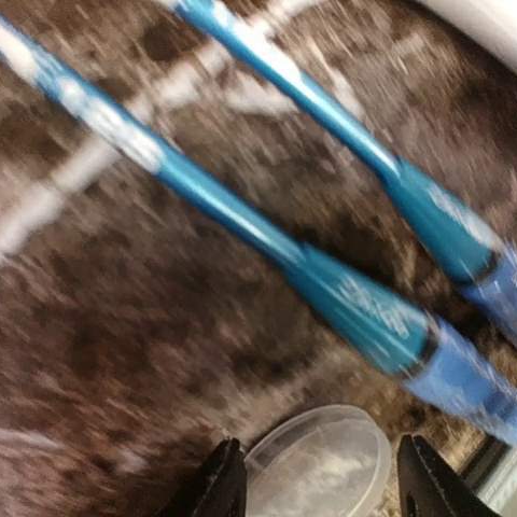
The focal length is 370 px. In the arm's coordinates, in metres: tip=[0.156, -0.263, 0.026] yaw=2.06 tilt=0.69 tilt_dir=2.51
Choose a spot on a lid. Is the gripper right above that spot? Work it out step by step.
Lid: pixel (321, 465)
Where the gripper would land: (291, 431)
Offset right in the picture ~ 0.012 m
Offset up in the picture ~ -0.020 m
Picture right, in the arm's axes = (cos(yaw), sin(yaw)) = (cos(2.06), sin(2.06)) = (-0.470, 0.883)
Picture up, in the arm's axes = (-sin(yaw), cos(yaw)) = (-0.883, -0.470)
Move = offset right * picture right + offset up * picture up = 0.012 * (-0.470, 0.883) + (-0.020) * (-0.883, -0.470) = (0.012, 0.020) m
Target = tip + move = (0.156, -0.263) + (0.012, 0.020) = (0.168, -0.243) m
Length of the move = sqrt(0.012**2 + 0.020**2) = 0.023 m
Lined up (within 0.02 m)? 0.023 >= 0.02, so no
